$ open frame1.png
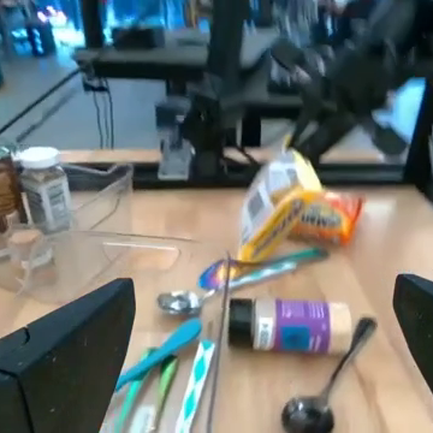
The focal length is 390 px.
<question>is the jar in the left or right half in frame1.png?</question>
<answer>left</answer>
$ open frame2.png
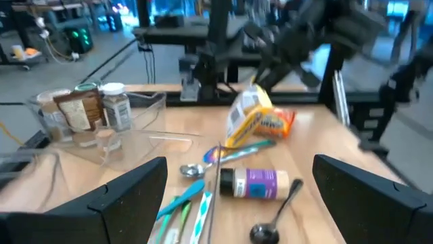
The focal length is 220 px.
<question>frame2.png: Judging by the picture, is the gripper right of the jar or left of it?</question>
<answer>right</answer>
